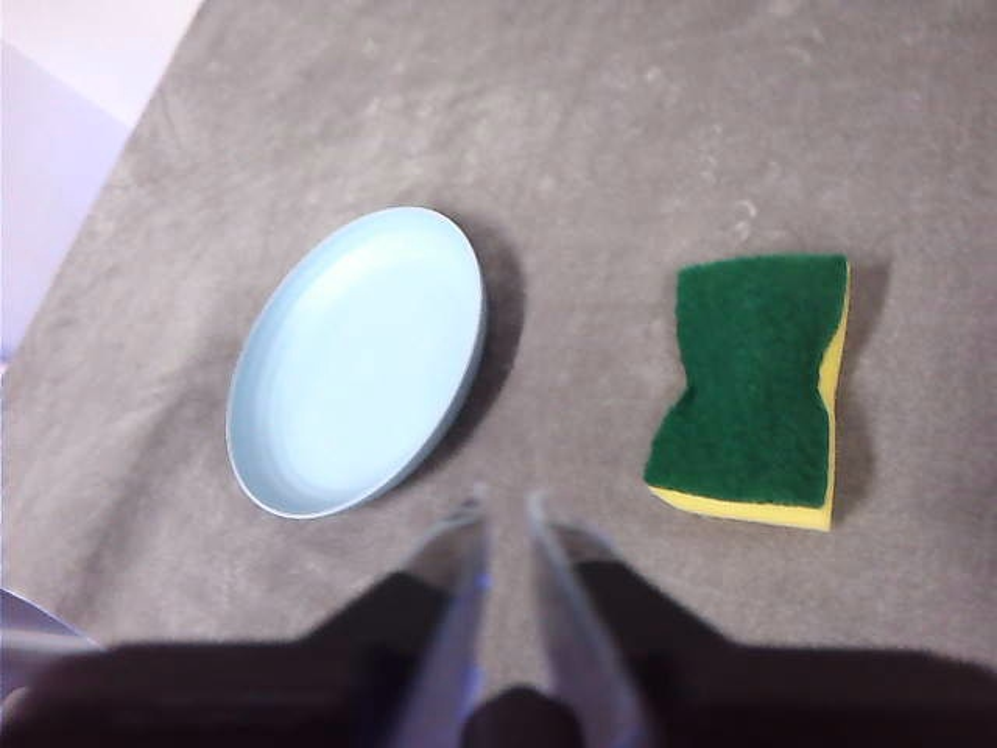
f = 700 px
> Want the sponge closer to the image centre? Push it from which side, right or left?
right
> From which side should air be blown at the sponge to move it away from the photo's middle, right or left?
left
